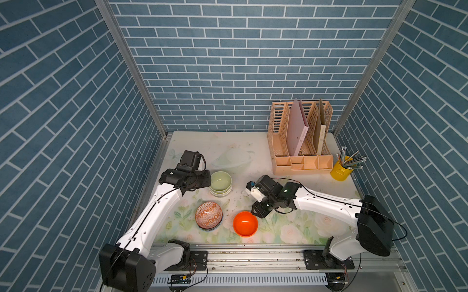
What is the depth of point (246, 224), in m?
0.834
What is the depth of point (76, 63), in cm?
60.8
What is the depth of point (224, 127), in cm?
124.4
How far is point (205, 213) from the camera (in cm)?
83.9
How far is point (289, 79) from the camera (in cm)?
96.9
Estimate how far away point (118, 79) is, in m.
0.818
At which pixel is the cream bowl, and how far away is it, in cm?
(226, 191), 86.6 cm
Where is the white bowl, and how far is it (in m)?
(224, 195), 0.874 m
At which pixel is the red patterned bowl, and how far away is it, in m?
(209, 215), 0.837 m
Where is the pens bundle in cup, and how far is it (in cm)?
(351, 162), 95.6 cm
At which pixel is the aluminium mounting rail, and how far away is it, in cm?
(228, 257), 77.2 cm
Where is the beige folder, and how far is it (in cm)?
(319, 134), 90.3 cm
